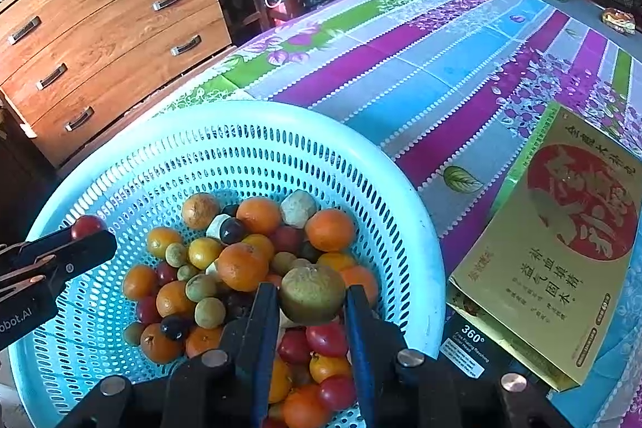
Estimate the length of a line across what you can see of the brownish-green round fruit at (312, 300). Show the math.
Actual size ~ 2.1 cm
Edges: (312, 264), (312, 325)
Size in the image = 325 - 264 = 61 px
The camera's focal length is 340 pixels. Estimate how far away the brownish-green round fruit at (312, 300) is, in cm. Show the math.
Depth = focal length * actual size / size in the image = 340 * 2.1 / 61 = 11.7 cm
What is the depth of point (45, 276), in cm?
11.4
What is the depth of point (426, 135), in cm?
40.3
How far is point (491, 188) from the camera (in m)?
0.353
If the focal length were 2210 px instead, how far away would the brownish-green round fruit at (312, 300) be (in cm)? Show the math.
Depth = focal length * actual size / size in the image = 2210 * 2.1 / 61 = 76.1 cm
